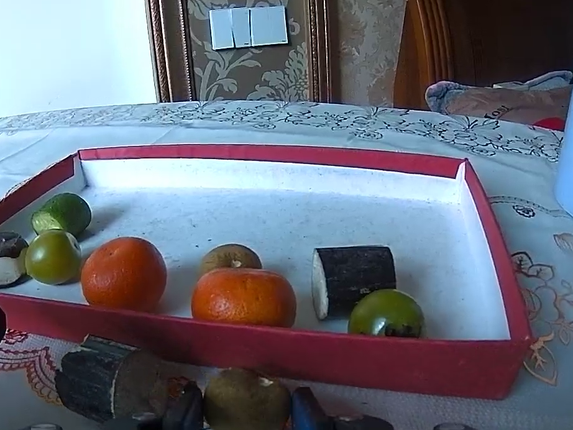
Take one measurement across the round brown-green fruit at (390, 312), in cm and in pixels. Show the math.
True size ~ 2.9 cm
Endpoints: (352, 310), (423, 314)
Apparent size = sqrt((423 - 352)**2 + (314 - 310)**2) = 71 px
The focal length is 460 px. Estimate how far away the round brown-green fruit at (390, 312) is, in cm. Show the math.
Distance from the camera = focal length * true size / apparent size = 460 * 2.9 / 71 = 18.8 cm
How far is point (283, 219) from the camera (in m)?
0.30
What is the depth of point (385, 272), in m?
0.20
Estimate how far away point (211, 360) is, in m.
0.19
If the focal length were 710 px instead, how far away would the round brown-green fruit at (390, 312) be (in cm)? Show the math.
Distance from the camera = focal length * true size / apparent size = 710 * 2.9 / 71 = 29.0 cm
